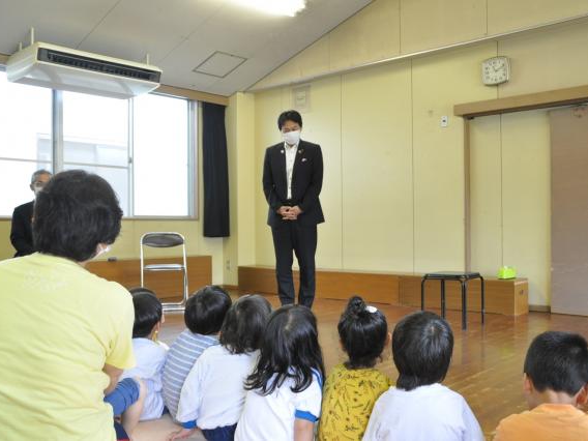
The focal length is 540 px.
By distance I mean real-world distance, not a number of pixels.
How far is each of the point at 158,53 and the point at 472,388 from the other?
14.5 ft

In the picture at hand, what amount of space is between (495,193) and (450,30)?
1515 mm

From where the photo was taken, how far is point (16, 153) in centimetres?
514

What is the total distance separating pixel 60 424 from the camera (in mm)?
954

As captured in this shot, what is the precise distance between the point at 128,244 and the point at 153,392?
165 inches

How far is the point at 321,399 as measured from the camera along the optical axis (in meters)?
1.55

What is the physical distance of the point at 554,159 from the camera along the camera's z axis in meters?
4.49

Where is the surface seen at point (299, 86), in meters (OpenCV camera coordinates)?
(0.07, -1.55, 6.29)

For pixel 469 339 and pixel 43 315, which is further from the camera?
pixel 469 339

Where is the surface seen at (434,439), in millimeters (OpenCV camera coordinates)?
(325, 507, 1264)

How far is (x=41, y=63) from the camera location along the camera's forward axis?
174 inches

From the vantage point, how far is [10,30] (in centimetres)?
456

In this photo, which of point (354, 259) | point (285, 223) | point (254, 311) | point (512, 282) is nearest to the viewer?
point (254, 311)

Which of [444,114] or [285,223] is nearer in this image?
[285,223]

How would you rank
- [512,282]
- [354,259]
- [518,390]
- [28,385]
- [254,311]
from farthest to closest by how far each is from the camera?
[354,259]
[512,282]
[518,390]
[254,311]
[28,385]

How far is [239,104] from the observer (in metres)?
6.58

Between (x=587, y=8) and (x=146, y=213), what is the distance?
4.65 m

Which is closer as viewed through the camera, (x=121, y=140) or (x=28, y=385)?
(x=28, y=385)

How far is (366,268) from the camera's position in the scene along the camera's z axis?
5.72 m

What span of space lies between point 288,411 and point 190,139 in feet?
17.7

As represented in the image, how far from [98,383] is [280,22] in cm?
493

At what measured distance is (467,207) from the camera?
5.00m

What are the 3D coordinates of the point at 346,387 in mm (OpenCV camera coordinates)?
(145, 465, 1513)
